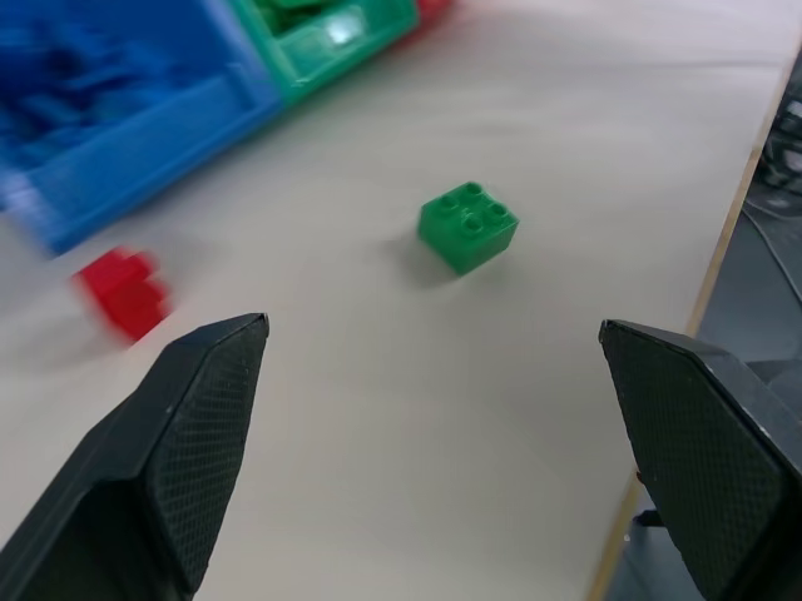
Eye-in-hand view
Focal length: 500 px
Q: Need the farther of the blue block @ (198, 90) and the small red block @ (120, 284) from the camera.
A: The blue block.
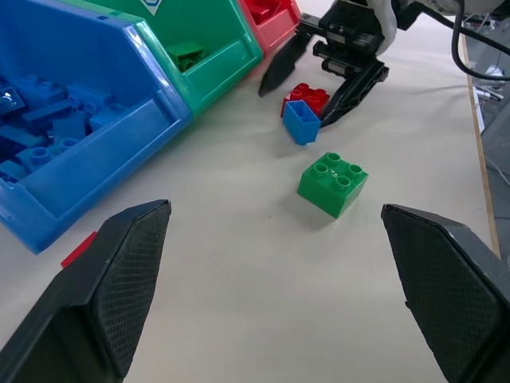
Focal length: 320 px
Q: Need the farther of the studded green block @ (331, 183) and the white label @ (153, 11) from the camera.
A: The white label.
